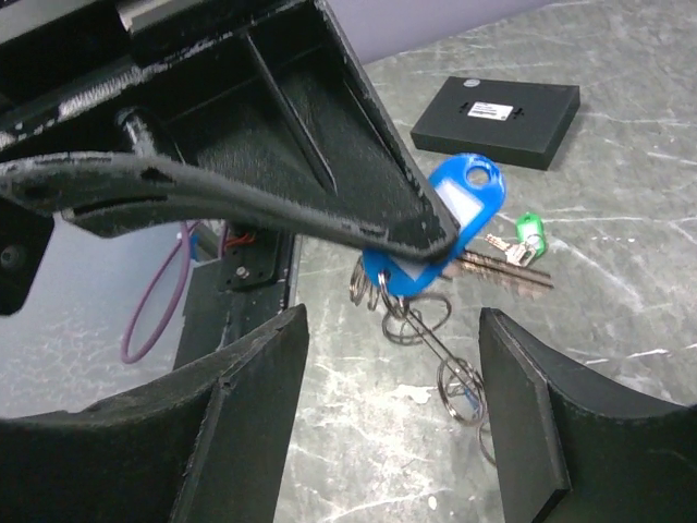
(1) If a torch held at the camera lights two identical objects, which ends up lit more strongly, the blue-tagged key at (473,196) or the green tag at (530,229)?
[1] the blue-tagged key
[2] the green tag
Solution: [1] the blue-tagged key
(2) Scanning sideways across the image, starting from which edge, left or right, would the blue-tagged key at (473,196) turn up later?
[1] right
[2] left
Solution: [2] left
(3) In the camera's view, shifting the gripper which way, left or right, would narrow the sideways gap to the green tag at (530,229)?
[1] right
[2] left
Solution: [1] right
